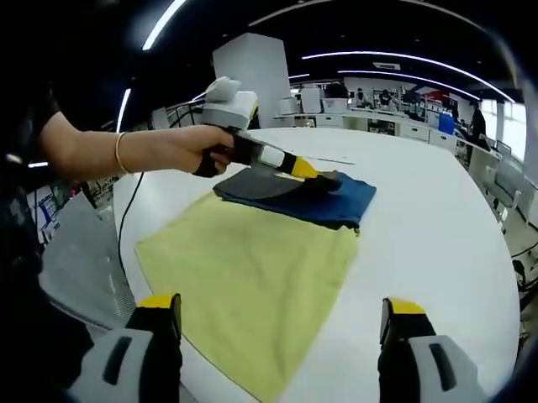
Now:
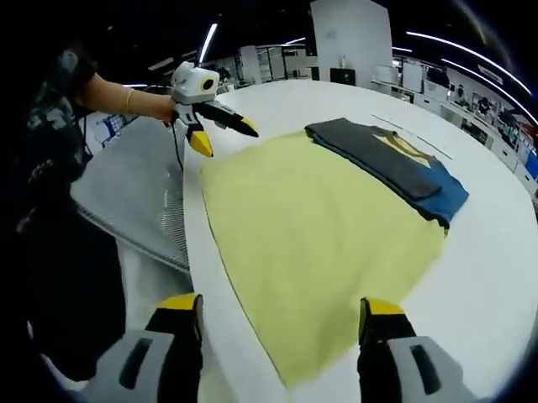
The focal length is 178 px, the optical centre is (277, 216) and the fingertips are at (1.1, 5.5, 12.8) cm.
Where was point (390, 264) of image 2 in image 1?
[310, 280]
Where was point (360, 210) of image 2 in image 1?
[271, 246]
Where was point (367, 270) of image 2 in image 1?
[291, 292]
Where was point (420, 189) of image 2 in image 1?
[323, 206]
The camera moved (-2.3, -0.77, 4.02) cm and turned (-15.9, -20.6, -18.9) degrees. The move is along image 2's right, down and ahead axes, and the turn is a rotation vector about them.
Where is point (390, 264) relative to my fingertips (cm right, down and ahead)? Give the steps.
Same point in image 1: (310, 280)
Lens distortion: too large to triangulate
Depth by eye ≈ 14.5 cm
Right of the camera ≈ 11.1 cm
Down from the camera ≈ 4.8 cm
From the fingertips = (right, down, depth) − fingertips = (11.1, 4.8, 14.5) − (1.1, 5.5, 12.8) = (10.0, -0.7, 1.7) cm
Between the fingers? no
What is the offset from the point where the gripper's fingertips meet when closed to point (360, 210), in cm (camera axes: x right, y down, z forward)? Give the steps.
Same point in image 1: (271, 246)
Lens distortion: too large to triangulate
Depth by eye ≈ 19.6 cm
Right of the camera ≈ 9.9 cm
Down from the camera ≈ -0.7 cm
From the fingertips = (right, down, depth) − fingertips = (9.9, -0.7, 19.6) − (1.1, 5.5, 12.8) = (8.8, -6.2, 6.8) cm
Between the fingers? no
